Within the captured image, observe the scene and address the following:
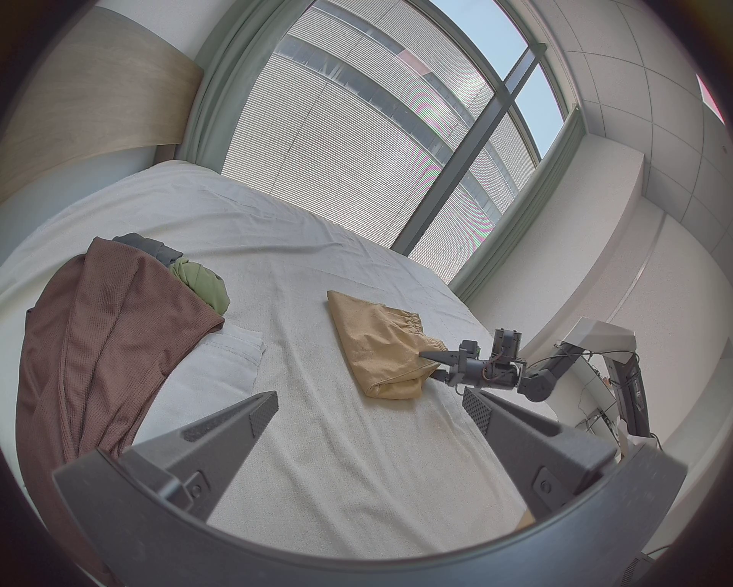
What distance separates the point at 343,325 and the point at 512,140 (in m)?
2.130

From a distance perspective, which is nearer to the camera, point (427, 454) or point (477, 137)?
point (427, 454)

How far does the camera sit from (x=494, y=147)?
1218 mm

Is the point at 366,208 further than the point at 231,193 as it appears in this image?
Yes

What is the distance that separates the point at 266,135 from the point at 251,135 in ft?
0.274

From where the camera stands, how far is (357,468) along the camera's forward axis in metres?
0.210

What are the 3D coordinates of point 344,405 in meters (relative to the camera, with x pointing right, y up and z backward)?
(-0.033, -0.175, -0.286)

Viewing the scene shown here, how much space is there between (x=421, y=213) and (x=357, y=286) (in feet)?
3.622

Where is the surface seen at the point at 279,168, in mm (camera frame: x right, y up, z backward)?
(-495, 720, -962)

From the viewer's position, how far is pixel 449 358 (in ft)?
1.227

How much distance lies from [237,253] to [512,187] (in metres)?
2.244

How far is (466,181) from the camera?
1343 millimetres

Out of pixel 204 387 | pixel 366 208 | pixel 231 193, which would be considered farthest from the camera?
pixel 366 208

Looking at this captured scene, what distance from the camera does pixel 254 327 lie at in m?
0.304

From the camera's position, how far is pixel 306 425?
229 millimetres

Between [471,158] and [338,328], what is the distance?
1570 millimetres

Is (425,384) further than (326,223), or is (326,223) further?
(326,223)

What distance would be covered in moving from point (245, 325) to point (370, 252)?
0.841 m

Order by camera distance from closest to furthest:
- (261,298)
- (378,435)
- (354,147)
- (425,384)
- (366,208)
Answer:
(378,435) < (261,298) < (425,384) < (354,147) < (366,208)

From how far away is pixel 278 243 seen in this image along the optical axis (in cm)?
56.0

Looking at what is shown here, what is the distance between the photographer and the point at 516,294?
1.709 m

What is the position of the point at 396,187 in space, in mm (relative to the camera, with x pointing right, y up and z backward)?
(214, 757, -1301)

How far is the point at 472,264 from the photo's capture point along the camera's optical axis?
171.7 centimetres
